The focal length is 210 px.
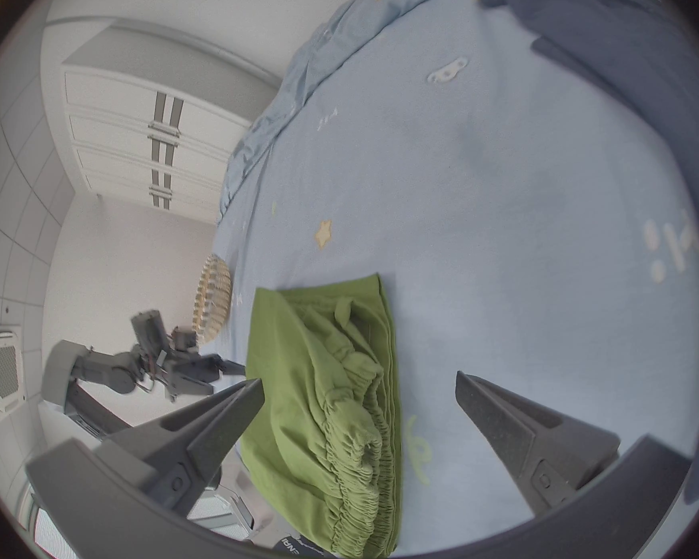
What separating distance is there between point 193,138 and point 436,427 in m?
1.778

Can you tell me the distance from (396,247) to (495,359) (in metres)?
0.109

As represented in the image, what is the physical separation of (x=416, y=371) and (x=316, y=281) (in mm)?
150

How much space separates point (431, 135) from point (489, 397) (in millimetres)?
200

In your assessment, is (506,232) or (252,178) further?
(252,178)

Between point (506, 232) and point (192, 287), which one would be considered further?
point (192, 287)

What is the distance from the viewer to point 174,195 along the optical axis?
1564 mm

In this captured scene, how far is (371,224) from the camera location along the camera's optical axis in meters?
0.193

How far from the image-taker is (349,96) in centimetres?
28.3

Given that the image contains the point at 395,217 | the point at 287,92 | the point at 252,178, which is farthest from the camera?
the point at 252,178

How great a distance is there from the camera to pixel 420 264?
148 millimetres

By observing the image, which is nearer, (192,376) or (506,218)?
(506,218)

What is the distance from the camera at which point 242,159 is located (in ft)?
2.400

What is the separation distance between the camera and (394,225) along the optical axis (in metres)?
0.171

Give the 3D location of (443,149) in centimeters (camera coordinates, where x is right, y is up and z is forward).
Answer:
(7.8, 10.9, 14.6)

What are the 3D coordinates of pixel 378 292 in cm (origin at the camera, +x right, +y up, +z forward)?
(2.3, -1.0, 16.0)

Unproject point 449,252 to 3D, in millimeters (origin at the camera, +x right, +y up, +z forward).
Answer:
(68, 18, 132)

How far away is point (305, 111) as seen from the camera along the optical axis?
43.0cm

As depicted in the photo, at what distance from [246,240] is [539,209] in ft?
1.888

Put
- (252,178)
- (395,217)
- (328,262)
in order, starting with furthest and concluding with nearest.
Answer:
(252,178) > (328,262) > (395,217)

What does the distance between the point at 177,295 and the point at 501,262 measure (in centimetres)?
328.8

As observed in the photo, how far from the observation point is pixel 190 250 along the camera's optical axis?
7.250 feet

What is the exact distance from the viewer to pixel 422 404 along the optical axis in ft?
0.410
